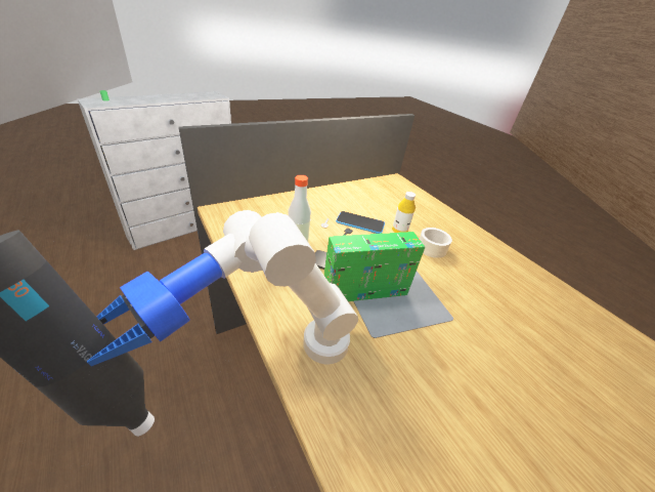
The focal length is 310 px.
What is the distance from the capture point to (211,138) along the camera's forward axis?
0.93 meters

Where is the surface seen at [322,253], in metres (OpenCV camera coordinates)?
(-0.013, 0.022, 0.887)

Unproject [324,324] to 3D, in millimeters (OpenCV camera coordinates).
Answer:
(-5, 139, 550)

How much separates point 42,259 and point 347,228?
0.78 m

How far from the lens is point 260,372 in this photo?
1.31 meters

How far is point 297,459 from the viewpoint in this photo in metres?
1.08

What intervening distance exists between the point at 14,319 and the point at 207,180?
738 millimetres

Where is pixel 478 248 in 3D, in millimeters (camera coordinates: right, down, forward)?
(490, 8, 1009)

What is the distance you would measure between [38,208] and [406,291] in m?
2.47

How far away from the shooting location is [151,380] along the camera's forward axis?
4.058ft

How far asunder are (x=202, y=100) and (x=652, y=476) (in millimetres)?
2009

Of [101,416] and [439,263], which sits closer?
[101,416]

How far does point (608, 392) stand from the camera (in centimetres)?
64.4

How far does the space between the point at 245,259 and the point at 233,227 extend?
5.8 centimetres

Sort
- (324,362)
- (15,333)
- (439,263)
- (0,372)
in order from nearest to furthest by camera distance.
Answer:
1. (15,333)
2. (324,362)
3. (439,263)
4. (0,372)

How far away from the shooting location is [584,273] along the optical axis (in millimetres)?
2116

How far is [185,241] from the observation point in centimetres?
193.7

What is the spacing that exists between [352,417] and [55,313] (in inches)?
18.19

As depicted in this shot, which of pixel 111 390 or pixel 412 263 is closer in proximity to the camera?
pixel 111 390

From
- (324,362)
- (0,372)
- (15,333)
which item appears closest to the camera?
(15,333)

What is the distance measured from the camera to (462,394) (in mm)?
606

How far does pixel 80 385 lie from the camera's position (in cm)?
36.2

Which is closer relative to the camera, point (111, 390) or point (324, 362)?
point (111, 390)
